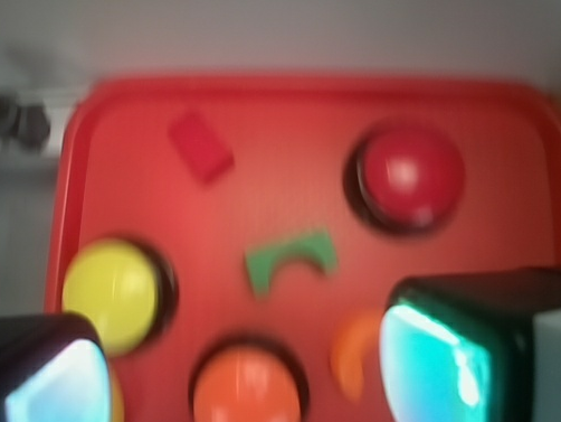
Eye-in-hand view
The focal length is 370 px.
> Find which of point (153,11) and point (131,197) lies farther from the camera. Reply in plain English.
When point (153,11) and point (131,197) are compared by camera distance, the farther is point (131,197).
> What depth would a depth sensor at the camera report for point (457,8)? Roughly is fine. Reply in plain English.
The distance between the lens and point (457,8) is 248mm.
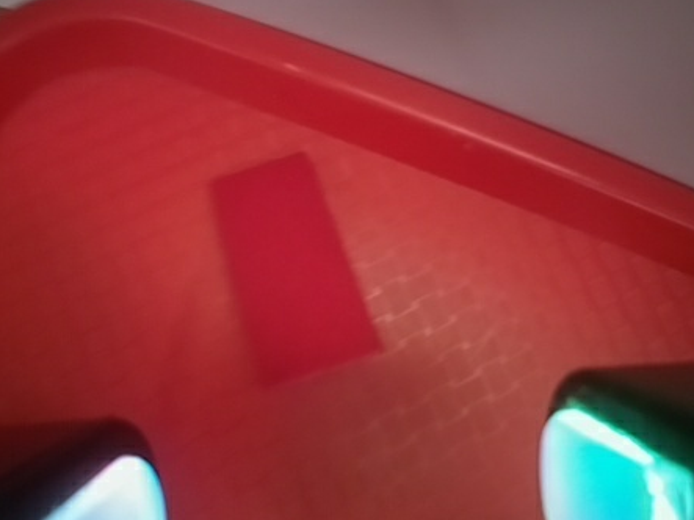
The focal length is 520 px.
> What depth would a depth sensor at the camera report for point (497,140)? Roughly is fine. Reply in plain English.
The distance between the lens and point (497,140) is 163mm.
